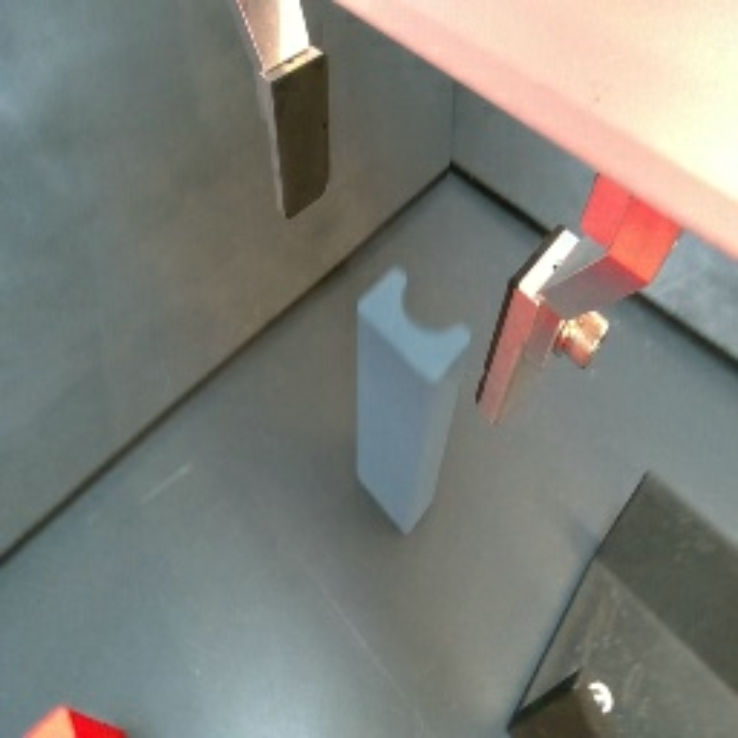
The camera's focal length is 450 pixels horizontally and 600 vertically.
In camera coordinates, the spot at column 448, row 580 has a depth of 22.4 cm.
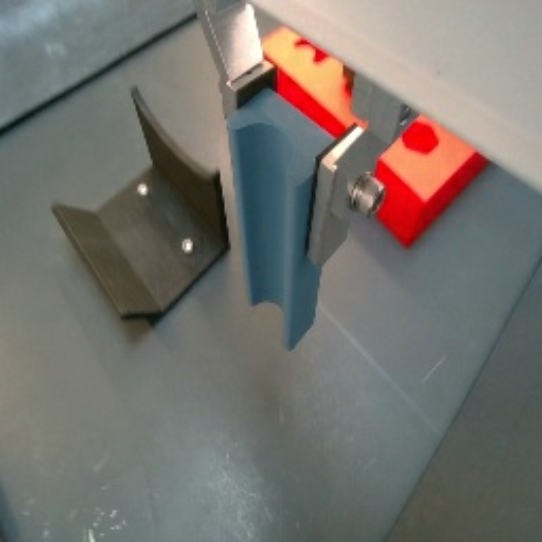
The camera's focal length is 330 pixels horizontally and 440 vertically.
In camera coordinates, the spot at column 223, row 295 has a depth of 29.5 cm.
